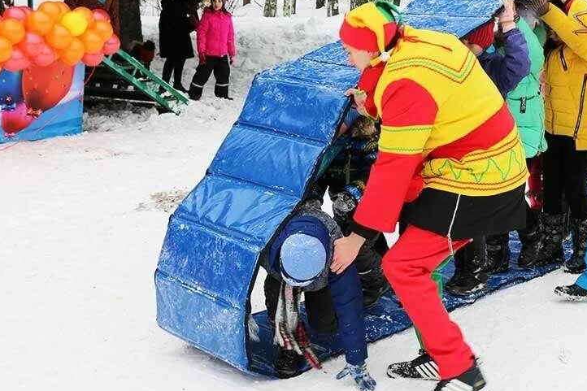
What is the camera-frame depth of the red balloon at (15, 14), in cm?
740.2
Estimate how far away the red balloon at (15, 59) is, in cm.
741.0
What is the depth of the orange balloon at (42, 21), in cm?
746.1
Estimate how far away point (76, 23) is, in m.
7.74
